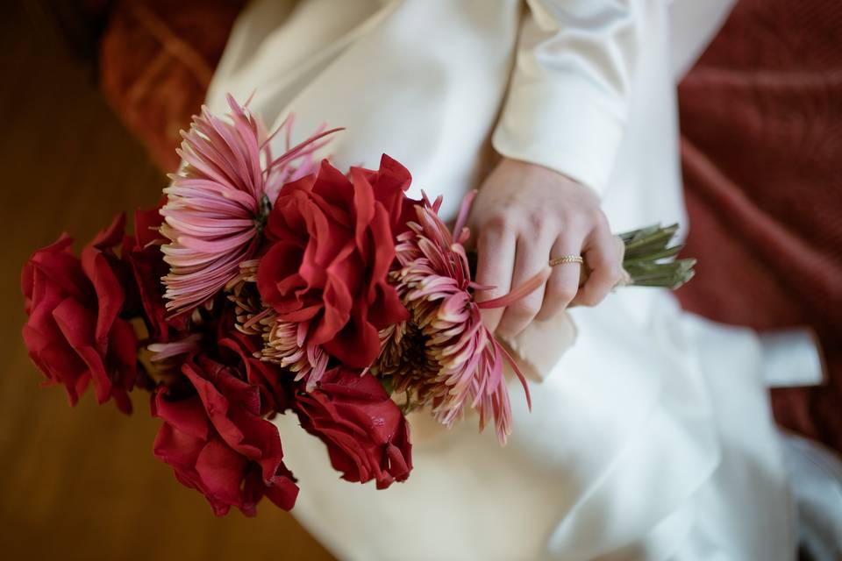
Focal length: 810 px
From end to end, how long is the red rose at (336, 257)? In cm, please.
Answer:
10
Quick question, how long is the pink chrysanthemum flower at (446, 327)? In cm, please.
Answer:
15
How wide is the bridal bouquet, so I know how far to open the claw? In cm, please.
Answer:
23
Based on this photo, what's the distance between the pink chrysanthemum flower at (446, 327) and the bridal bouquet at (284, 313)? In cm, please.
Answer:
9
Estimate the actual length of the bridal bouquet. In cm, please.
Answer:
38
